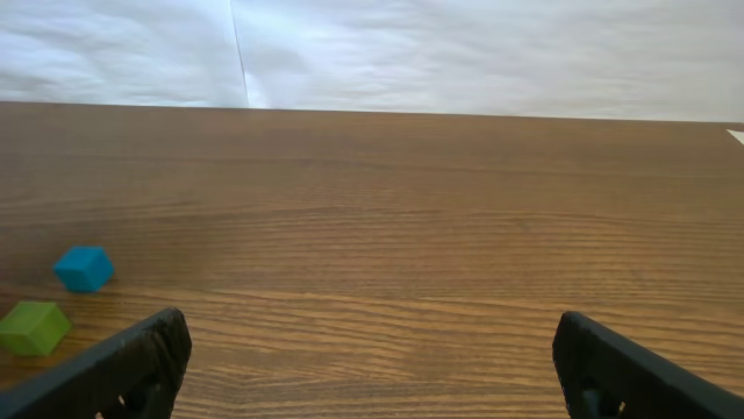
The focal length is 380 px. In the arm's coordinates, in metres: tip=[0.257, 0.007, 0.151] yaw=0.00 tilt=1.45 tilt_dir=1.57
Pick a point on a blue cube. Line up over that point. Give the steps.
Blue cube: pixel (84, 268)
Where the gripper would land: below the image
Error right in the image ≈ -0.232 m
Error up in the image ≈ 0.153 m
Image right, in the arm's axes = (cos(yaw), sin(yaw)) = (cos(0.00), sin(0.00)) = (1.000, 0.000)
Image up, in the arm's axes = (-sin(yaw), cos(yaw)) = (0.000, 1.000)
Move = error right * image right + error up * image up = -0.232 * (1.000, 0.000) + 0.153 * (0.000, 1.000) = (-0.232, 0.153) m
New position = tip + move = (0.257, 0.007) + (-0.232, 0.153) = (0.025, 0.160) m
Distance to move = sqrt((-0.232)^2 + 0.153^2) = 0.278 m
Lined up to begin with (within 0.02 m)? 0.278 >= 0.02, so no
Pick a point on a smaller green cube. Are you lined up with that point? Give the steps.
Smaller green cube: pixel (35, 326)
Where the gripper would land: below the image
Error right in the image ≈ -0.230 m
Error up in the image ≈ 0.098 m
Image right, in the arm's axes = (cos(yaw), sin(yaw)) = (cos(0.00), sin(0.00)) = (1.000, 0.000)
Image up, in the arm's axes = (-sin(yaw), cos(yaw)) = (0.000, 1.000)
Move = error right * image right + error up * image up = -0.230 * (1.000, 0.000) + 0.098 * (0.000, 1.000) = (-0.230, 0.098) m
New position = tip + move = (0.257, 0.007) + (-0.230, 0.098) = (0.027, 0.105) m
Distance to move = sqrt((-0.230)^2 + 0.098^2) = 0.250 m
Lined up (within 0.02 m)? 0.250 >= 0.02, so no
